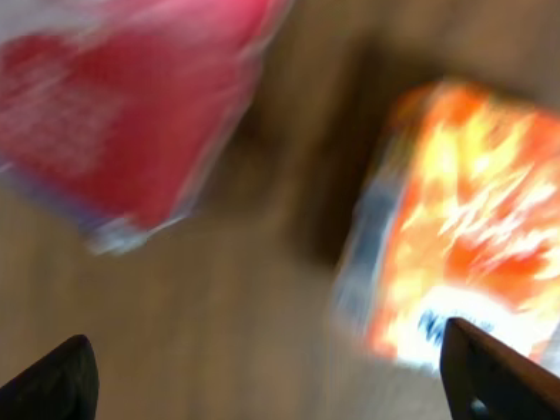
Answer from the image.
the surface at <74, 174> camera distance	10.7 cm.
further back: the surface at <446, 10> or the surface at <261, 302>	The surface at <261, 302>.
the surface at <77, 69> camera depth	10.1 cm.
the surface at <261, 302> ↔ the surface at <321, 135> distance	6.3 cm.
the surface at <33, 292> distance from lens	17.8 cm.
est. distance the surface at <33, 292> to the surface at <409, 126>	15.3 cm.
